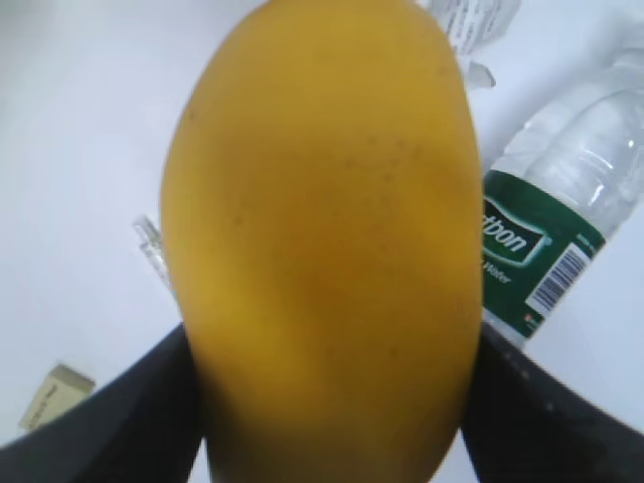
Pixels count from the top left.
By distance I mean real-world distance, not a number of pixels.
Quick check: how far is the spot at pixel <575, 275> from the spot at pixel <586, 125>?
Close to 62 millimetres.
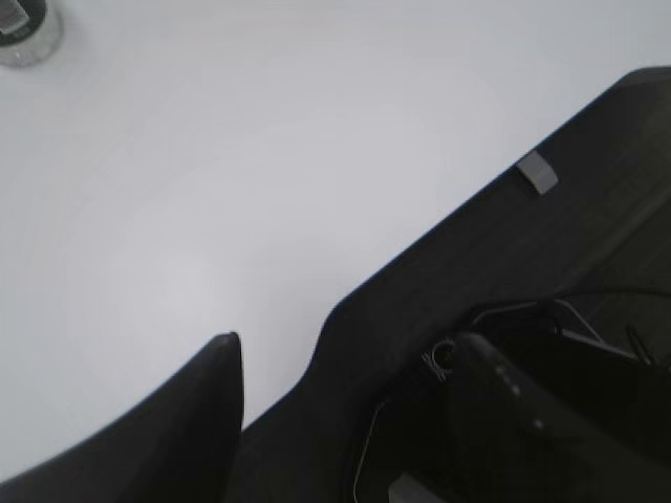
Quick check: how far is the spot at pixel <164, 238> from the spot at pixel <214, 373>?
Close to 269 millimetres.
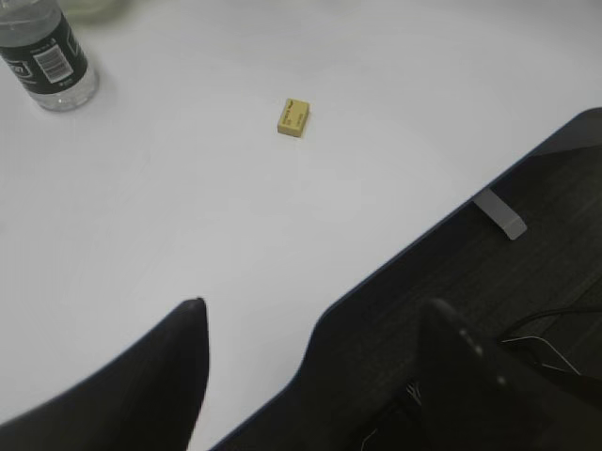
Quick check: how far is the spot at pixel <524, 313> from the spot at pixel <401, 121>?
Close to 832 millimetres.
